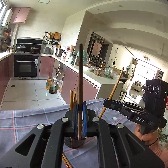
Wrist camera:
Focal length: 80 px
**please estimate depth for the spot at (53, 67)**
2.16m

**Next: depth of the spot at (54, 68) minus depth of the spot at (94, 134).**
1.95m

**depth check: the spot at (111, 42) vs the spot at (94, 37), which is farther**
The spot at (111, 42)

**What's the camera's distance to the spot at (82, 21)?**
1.48m

